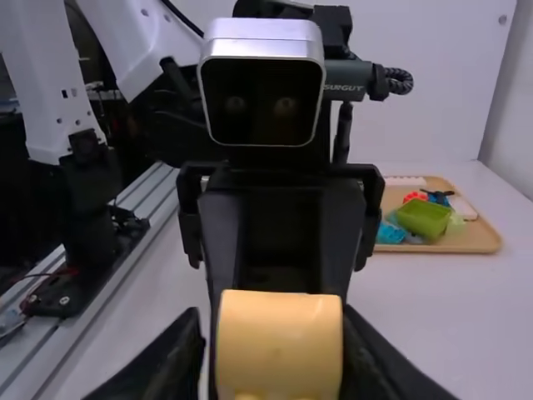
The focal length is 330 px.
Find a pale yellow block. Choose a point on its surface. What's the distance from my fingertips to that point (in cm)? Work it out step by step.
Where the fingertips would meet: at (269, 323), depth ~ 9.5 cm
Pale yellow block: at (278, 339), depth ~ 8.2 cm
Ahead = object depth - fingertip depth = 8.2 - 9.5 = -1.3 cm
Right of the fingertips ~ 0.2 cm
Down from the fingertips ~ -0.1 cm
Straight-line distance = sqrt(ahead**2 + right**2 + down**2) = sqrt((-1.3)**2 + 0.2**2 + (-0.1)**2) = 1.3 cm
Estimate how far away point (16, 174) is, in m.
1.18
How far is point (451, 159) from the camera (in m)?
0.79
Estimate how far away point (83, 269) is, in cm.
41.6
